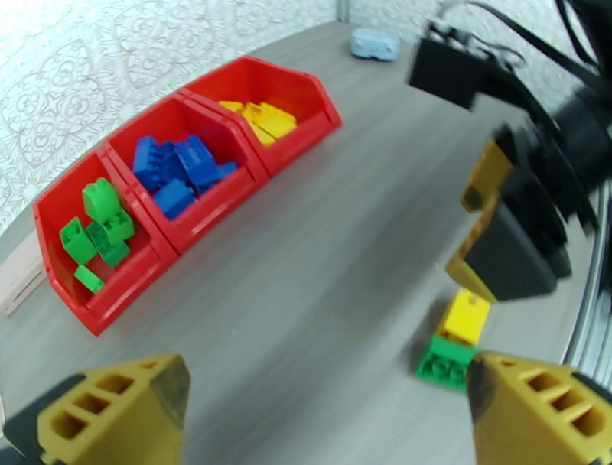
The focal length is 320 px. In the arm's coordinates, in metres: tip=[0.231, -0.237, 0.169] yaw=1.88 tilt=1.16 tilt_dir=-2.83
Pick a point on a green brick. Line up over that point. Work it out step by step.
Green brick: pixel (100, 199)
Where the gripper would land: (325, 414)
Gap right in the image ≈ -0.225 m
Gap up in the image ≈ 0.166 m
Image right, in the arm's axes = (cos(yaw), sin(yaw)) = (cos(1.88), sin(1.88)) = (-0.304, 0.953)
Image up, in the arm's axes = (-sin(yaw), cos(yaw)) = (-0.953, -0.304)
Move = gap right · image right + gap up · image up = -0.225 · (-0.304, 0.953) + 0.166 · (-0.953, -0.304) = (-0.090, -0.265) m
New position = tip + move = (0.231, -0.237) + (-0.090, -0.265) = (0.141, -0.502) m
Distance to move = √((-0.090)² + (-0.265)²) = 0.280 m
Already lined up (within 0.02 m)? 0.280 ≥ 0.02, so no
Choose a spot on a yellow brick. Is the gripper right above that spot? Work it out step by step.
Yellow brick: pixel (463, 320)
Where the gripper would land: (325, 414)
Gap right in the image ≈ 0.110 m
Gap up in the image ≈ 0.062 m
Image right, in the arm's axes = (cos(yaw), sin(yaw)) = (cos(1.88), sin(1.88)) = (-0.304, 0.953)
Image up, in the arm's axes = (-sin(yaw), cos(yaw)) = (-0.953, -0.304)
Move = gap right · image right + gap up · image up = 0.110 · (-0.304, 0.953) + 0.062 · (-0.953, -0.304) = (-0.093, 0.086) m
New position = tip + move = (0.231, -0.237) + (-0.093, 0.086) = (0.138, -0.151) m
Distance to move = √((-0.093)² + 0.086²) = 0.127 m
Lined up (within 0.02 m)? 0.127 ≥ 0.02, so no
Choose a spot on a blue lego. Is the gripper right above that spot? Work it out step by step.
Blue lego: pixel (175, 196)
Where the gripper would land: (325, 414)
Gap right in the image ≈ -0.152 m
Gap up in the image ≈ 0.194 m
Image right, in the arm's axes = (cos(yaw), sin(yaw)) = (cos(1.88), sin(1.88)) = (-0.304, 0.953)
Image up, in the arm's axes = (-sin(yaw), cos(yaw)) = (-0.953, -0.304)
Move = gap right · image right + gap up · image up = -0.152 · (-0.304, 0.953) + 0.194 · (-0.953, -0.304) = (-0.139, -0.204) m
New position = tip + move = (0.231, -0.237) + (-0.139, -0.204) = (0.092, -0.441) m
Distance to move = √((-0.139)² + (-0.204)²) = 0.247 m
Lined up (within 0.02 m)? 0.247 ≥ 0.02, so no
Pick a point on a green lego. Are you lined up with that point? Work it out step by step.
Green lego: pixel (77, 244)
Where the gripper would land: (325, 414)
Gap right in the image ≈ -0.269 m
Gap up in the image ≈ 0.133 m
Image right, in the arm's axes = (cos(yaw), sin(yaw)) = (cos(1.88), sin(1.88)) = (-0.304, 0.953)
Image up, in the arm's axes = (-sin(yaw), cos(yaw)) = (-0.953, -0.304)
Move = gap right · image right + gap up · image up = -0.269 · (-0.304, 0.953) + 0.133 · (-0.953, -0.304) = (-0.045, -0.297) m
New position = tip + move = (0.231, -0.237) + (-0.045, -0.297) = (0.186, -0.534) m
Distance to move = √((-0.045)² + (-0.297)²) = 0.300 m
Lined up (within 0.02 m)? 0.300 ≥ 0.02, so no
